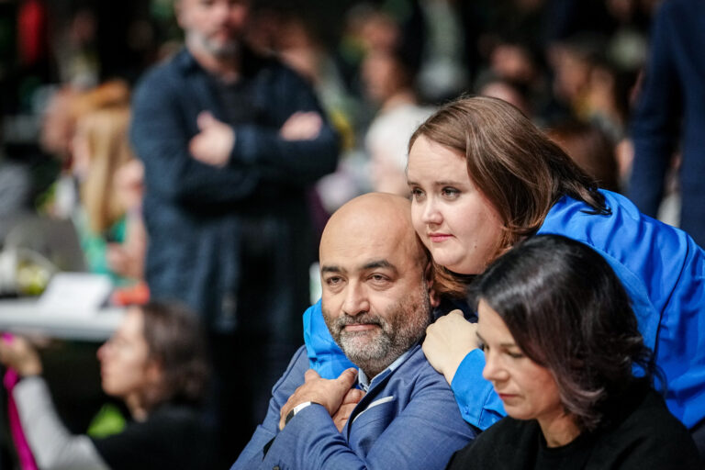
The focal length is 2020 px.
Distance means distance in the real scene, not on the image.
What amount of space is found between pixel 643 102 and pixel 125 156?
4445 millimetres

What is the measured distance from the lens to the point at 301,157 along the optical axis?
813cm

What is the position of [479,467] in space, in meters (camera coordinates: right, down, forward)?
(0.23, 0.43, 3.71)

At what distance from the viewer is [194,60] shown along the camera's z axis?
27.2ft

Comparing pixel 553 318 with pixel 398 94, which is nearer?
pixel 553 318

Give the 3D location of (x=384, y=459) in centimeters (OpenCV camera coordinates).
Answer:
(6, 44, 397)

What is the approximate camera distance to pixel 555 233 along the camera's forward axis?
3.81 m

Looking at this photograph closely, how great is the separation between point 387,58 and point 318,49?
9.85 ft

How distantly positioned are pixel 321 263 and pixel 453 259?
40 cm

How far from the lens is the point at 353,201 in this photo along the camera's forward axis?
184 inches

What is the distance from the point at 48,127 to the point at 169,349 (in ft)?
25.6

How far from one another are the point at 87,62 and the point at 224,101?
11046mm

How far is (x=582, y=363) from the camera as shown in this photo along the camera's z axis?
10.8 feet

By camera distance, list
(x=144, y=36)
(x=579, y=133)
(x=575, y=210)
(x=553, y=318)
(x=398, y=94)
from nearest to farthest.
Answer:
(x=553, y=318) → (x=575, y=210) → (x=579, y=133) → (x=398, y=94) → (x=144, y=36)

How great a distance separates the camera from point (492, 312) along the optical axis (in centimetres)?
342

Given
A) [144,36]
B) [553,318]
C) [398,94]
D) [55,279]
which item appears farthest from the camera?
[144,36]

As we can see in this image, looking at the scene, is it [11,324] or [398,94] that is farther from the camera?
[398,94]

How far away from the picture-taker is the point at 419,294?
4461 millimetres

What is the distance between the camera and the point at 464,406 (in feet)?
13.3

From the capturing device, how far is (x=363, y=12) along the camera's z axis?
18.5 meters

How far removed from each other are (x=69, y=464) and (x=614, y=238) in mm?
3970

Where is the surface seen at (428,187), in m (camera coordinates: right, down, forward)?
(0.16, -0.10, 4.29)

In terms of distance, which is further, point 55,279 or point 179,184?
point 55,279
